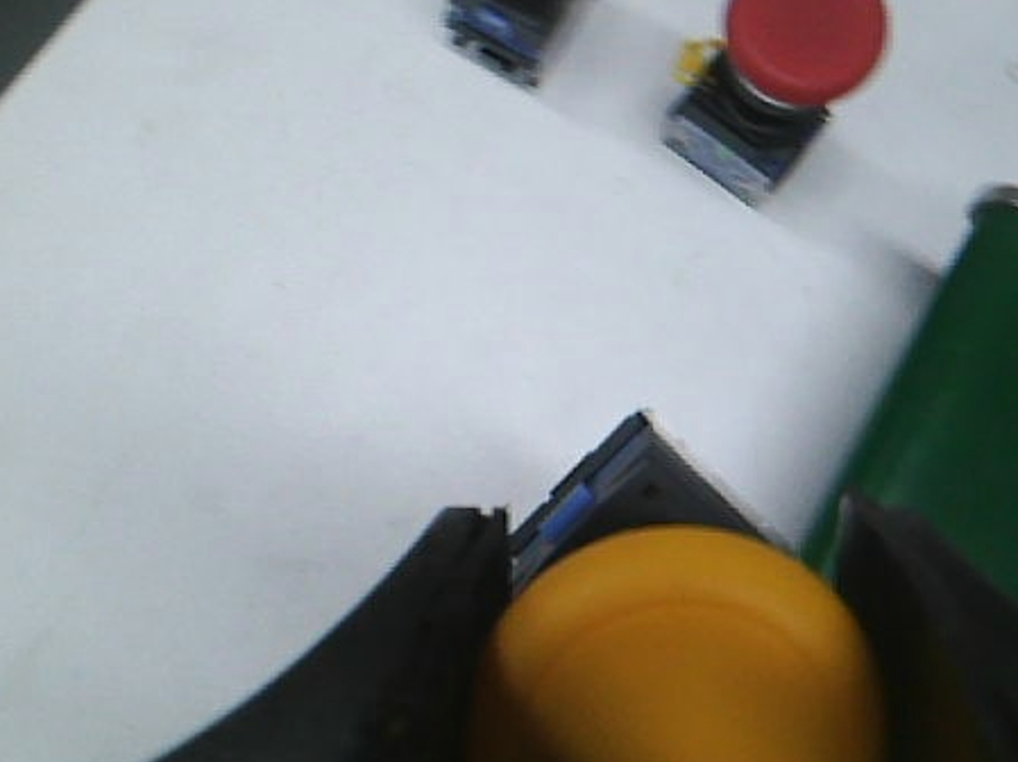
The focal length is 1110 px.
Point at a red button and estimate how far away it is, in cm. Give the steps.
Location: (806, 14)
Edges: (726, 27), (885, 27)
Size in the image = 885 − 726 = 159 px
Real size ≈ 3.6 cm
Depth = focal length × real size ÷ size in the image = 1110 × 3.6 ÷ 159 = 25.1 cm
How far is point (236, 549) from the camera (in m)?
0.282
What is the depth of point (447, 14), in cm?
29.8
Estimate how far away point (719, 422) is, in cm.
30.4
